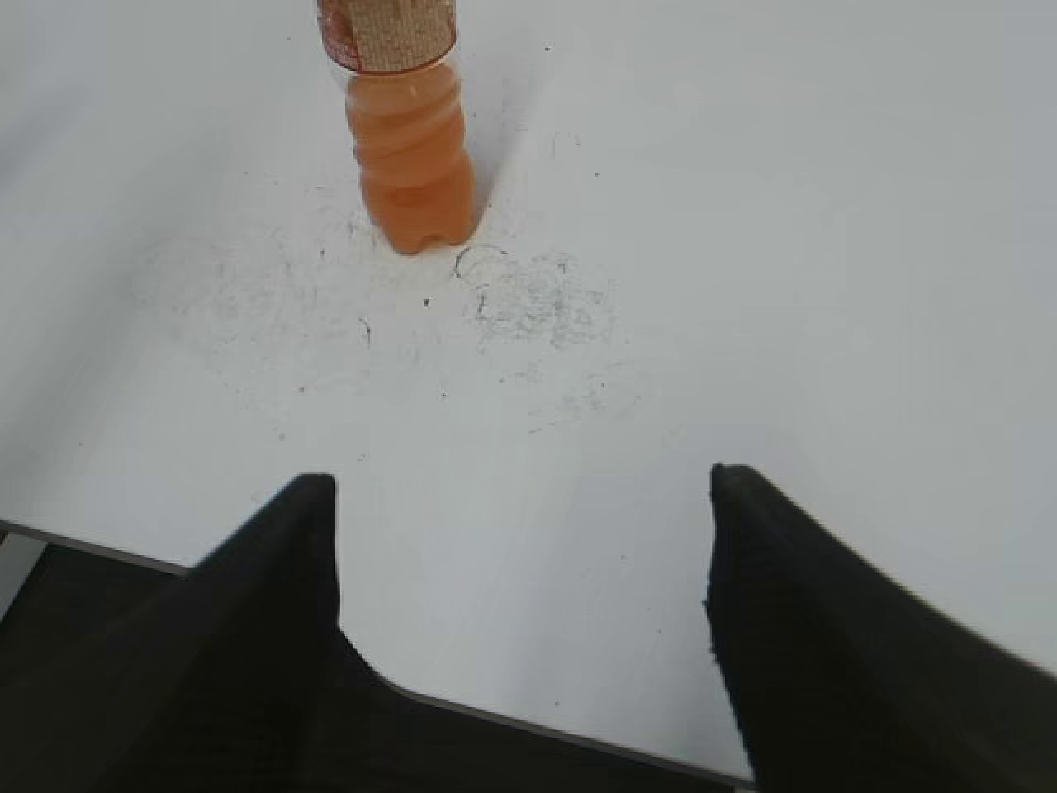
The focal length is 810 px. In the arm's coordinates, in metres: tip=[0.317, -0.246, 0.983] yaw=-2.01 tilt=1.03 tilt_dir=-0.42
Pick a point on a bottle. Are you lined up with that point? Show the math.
Bottle: pixel (390, 48)
Spot straight below the gripper: (539, 770)
Gap right in the image: about -0.051 m
Gap up in the image: about 0.240 m
Image right, in the arm's axes = (cos(yaw), sin(yaw)) = (cos(-2.01), sin(-2.01)) = (-0.425, -0.905)
Image up, in the arm's axes = (-sin(yaw), cos(yaw)) = (0.905, -0.425)
Move = gap right * image right + gap up * image up = -0.051 * (-0.425, -0.905) + 0.240 * (0.905, -0.425) = (0.239, -0.056) m
New position = tip + move = (0.317, -0.246) + (0.239, -0.056) = (0.556, -0.302) m
Length of the move = sqrt(0.239^2 + (-0.056)^2) = 0.245 m
Lined up (within 0.02 m)? 0.245 >= 0.02, so no
